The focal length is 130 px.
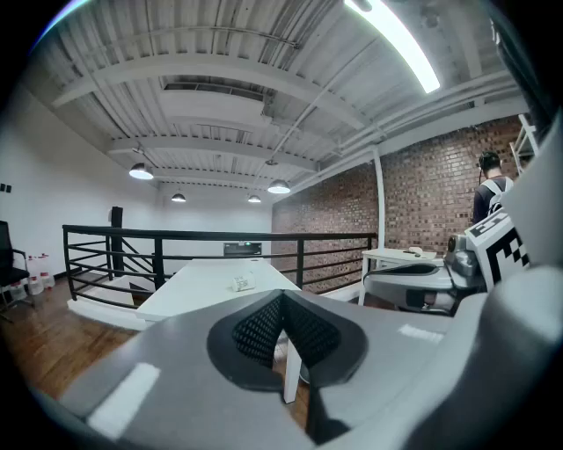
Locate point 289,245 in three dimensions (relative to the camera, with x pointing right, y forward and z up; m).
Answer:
(0.358, 5.393, -0.880)

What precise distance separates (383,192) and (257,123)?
2527 millimetres

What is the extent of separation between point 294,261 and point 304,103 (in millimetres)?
4631

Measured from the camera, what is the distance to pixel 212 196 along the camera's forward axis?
230.98 inches

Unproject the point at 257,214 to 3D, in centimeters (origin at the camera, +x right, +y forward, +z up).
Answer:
(-122.2, 673.2, 53.0)

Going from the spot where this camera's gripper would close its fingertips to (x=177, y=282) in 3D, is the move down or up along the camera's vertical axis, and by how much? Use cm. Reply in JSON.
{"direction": "down", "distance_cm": 22.5}

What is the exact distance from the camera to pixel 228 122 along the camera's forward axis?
1.816m

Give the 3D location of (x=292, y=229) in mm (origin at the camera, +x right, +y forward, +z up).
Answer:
(440, 5118, -215)

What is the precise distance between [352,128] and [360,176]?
1.021m

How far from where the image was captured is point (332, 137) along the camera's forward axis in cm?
246.8

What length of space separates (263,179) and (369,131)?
426.9 centimetres

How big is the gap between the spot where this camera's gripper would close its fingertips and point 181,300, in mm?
510

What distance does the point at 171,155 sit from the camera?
3.079m

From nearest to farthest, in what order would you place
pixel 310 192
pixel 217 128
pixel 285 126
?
pixel 285 126
pixel 217 128
pixel 310 192

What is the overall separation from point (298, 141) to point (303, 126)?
26.46 inches

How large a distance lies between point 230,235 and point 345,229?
2.588 meters

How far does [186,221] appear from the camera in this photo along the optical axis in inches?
210.73

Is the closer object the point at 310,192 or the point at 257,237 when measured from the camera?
the point at 257,237

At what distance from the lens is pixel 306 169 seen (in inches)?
140.52

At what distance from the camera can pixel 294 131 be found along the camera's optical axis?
7.353 feet

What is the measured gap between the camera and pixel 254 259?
1.135 meters

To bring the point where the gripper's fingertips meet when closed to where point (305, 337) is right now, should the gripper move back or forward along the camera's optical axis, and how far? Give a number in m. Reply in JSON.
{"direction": "back", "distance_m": 0.036}

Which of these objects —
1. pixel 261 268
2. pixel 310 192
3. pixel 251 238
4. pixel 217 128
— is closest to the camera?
pixel 261 268

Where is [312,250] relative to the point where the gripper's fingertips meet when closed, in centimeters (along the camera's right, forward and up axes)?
(94.8, 380.9, -75.6)

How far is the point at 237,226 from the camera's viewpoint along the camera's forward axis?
629.1 cm

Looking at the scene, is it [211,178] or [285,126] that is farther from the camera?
[211,178]

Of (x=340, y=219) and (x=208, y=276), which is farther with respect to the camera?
(x=340, y=219)
